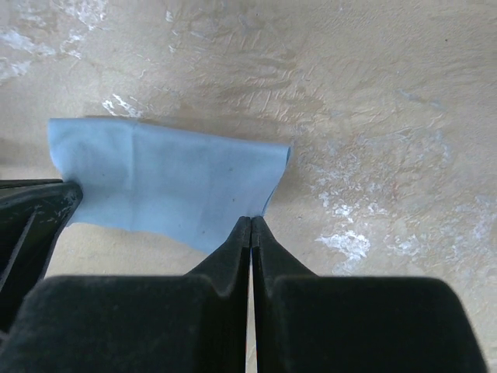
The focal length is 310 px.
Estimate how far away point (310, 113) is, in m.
0.172
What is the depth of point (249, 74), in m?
0.169
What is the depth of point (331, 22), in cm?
15.8
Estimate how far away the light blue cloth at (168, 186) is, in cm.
17.0
